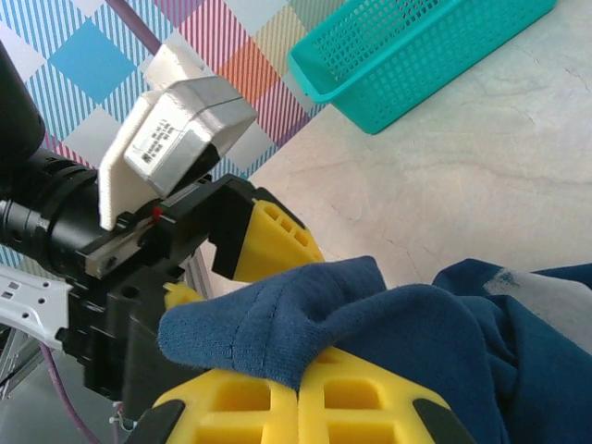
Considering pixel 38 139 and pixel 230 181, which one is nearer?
pixel 38 139

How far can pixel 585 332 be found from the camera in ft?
0.677

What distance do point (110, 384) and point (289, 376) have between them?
0.123 meters

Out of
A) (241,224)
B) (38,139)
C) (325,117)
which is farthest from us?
(325,117)

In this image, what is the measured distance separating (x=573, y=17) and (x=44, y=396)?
3.191ft

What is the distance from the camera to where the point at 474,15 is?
416 mm

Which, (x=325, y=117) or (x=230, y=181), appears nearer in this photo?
(x=230, y=181)

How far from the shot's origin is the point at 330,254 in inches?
17.00

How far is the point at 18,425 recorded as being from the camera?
24.98 inches

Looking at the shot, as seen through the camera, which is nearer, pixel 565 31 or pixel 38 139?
pixel 38 139

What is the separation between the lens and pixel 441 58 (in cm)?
44.8

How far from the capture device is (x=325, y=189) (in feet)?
1.687

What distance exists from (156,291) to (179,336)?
61mm

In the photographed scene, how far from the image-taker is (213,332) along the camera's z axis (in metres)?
0.077

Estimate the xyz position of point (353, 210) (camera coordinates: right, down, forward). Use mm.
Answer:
(77, -16, 452)

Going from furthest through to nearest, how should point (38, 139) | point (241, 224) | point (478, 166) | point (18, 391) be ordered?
point (18, 391), point (478, 166), point (241, 224), point (38, 139)

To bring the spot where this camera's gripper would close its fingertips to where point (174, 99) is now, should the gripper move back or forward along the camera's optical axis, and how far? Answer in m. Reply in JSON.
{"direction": "forward", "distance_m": 0.035}

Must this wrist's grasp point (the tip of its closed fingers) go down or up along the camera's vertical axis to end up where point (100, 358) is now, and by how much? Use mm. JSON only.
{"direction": "down", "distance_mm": 22}

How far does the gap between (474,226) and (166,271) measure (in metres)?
0.287

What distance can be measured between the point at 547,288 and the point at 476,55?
356 mm

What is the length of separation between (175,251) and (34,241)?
0.064 metres

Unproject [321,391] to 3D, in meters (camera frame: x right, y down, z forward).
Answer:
(0.006, 0.031, 0.067)

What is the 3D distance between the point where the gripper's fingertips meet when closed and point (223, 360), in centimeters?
2.6

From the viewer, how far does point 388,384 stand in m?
0.068

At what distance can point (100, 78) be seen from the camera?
0.560m

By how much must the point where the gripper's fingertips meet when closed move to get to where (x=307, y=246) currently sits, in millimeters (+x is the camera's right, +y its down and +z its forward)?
(8, -21, 123)

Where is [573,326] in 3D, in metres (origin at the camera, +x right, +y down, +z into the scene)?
(0.165, 0.060, 0.211)
